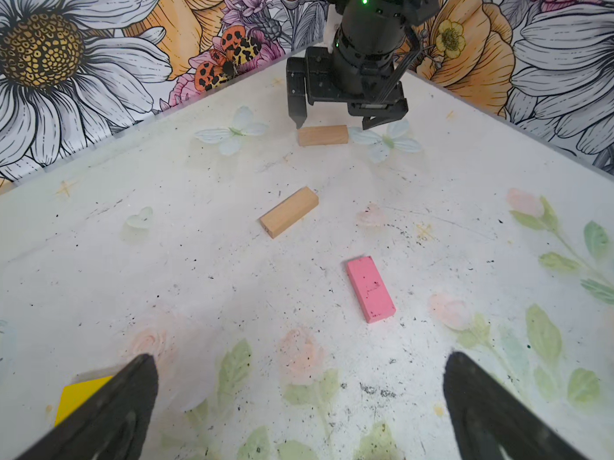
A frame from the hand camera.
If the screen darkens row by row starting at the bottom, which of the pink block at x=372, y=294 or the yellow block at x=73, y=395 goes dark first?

the yellow block

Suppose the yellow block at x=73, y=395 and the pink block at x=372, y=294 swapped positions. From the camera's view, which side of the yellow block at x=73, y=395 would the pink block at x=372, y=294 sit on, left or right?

left

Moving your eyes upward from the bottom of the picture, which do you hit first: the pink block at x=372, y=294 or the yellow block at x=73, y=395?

the yellow block

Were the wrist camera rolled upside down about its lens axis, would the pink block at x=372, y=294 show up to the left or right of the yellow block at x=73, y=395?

left

